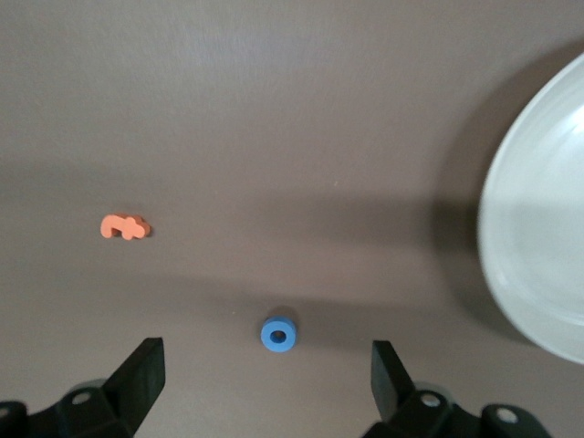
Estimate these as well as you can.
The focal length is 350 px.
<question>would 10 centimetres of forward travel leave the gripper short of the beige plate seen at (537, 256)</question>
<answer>no</answer>
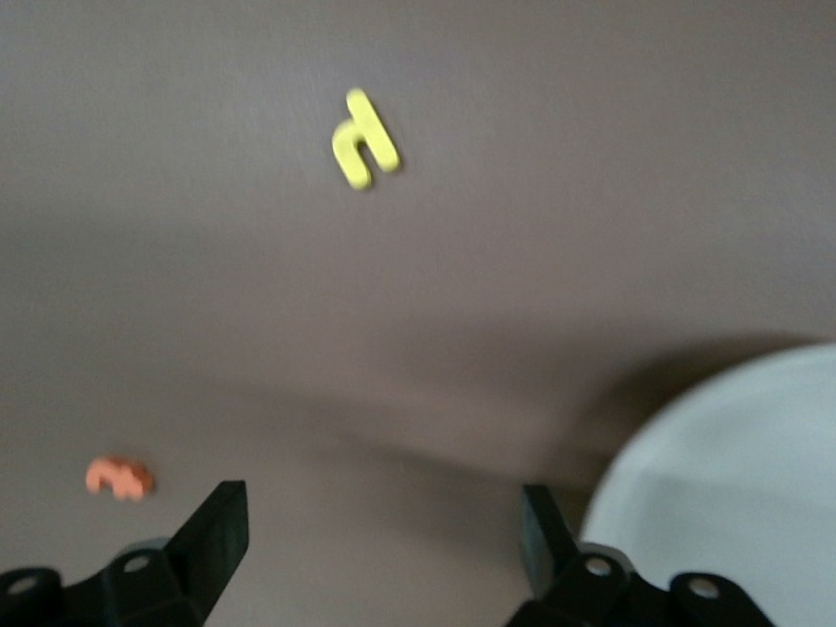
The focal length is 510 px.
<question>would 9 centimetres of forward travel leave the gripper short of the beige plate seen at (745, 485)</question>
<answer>no</answer>
